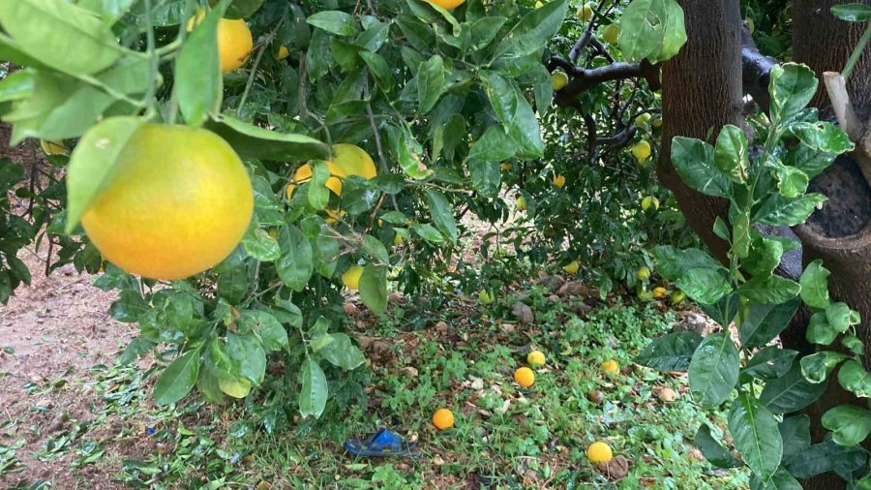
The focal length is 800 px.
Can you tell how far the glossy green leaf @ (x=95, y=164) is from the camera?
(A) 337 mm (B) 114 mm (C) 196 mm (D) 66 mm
(A)
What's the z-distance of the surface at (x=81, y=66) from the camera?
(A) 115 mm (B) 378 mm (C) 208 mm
(B)
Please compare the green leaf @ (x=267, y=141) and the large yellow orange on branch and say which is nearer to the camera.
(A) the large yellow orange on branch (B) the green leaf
(A)
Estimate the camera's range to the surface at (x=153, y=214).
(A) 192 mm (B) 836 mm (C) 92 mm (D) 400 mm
(D)
